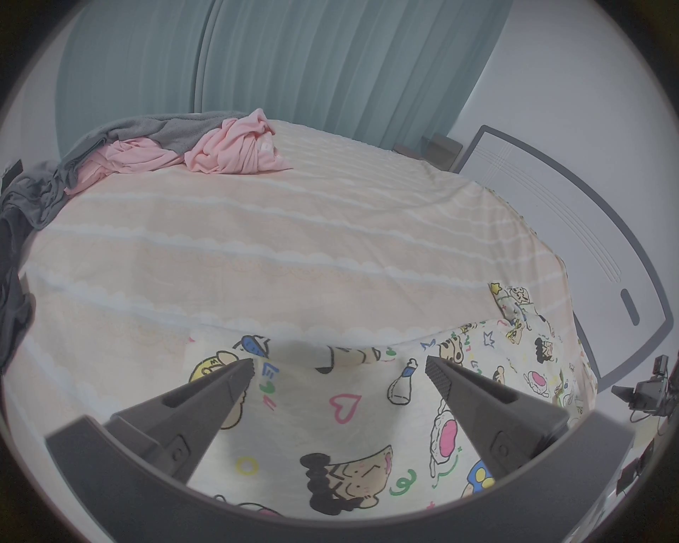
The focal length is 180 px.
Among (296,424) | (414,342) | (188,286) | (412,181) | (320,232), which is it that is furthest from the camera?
(412,181)

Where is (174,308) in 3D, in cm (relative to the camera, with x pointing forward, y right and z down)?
(10.5, -12.1, 2.8)

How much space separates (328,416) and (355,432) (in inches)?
0.77

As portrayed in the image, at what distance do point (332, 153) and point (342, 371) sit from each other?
0.56 meters

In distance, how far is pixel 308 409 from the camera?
0.08 meters

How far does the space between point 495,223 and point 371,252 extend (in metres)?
0.54

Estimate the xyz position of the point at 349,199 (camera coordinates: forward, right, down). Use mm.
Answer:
(298, 18, -122)

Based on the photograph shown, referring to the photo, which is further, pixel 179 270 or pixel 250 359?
pixel 179 270

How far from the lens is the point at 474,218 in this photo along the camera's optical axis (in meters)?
0.47

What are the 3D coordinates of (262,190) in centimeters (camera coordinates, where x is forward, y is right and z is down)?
(24.0, -11.0, -11.7)

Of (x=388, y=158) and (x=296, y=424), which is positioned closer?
(x=296, y=424)

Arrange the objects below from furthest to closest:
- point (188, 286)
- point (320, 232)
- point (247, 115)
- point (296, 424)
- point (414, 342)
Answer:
point (247, 115) → point (320, 232) → point (414, 342) → point (188, 286) → point (296, 424)

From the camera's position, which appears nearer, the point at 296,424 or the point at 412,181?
the point at 296,424

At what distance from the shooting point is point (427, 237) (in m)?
0.29

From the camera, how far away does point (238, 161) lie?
0.787ft

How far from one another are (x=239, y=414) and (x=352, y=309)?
0.11 metres

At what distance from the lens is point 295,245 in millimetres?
187

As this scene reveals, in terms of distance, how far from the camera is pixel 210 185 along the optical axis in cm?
21.4

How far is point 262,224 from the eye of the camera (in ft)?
0.63

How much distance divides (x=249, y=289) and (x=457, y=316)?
0.729 ft

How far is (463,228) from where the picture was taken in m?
0.40

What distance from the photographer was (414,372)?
125mm

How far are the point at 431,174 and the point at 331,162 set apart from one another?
54.4cm
